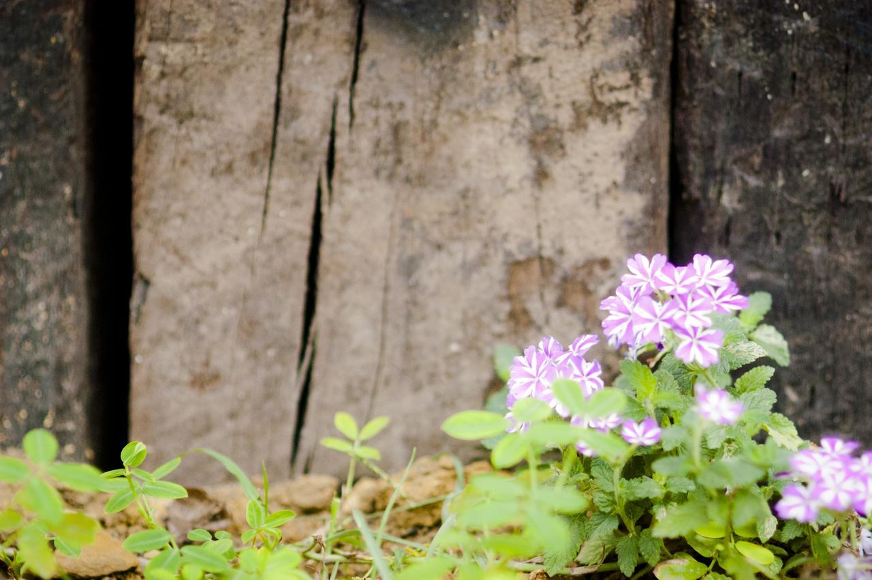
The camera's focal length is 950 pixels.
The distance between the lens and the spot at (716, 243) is 19 inches.
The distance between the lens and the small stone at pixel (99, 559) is 16 inches.
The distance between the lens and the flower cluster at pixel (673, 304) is 14 inches.
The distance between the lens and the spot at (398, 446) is 21 inches.
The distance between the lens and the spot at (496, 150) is 20 inches.
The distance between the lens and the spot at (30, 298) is 19 inches.
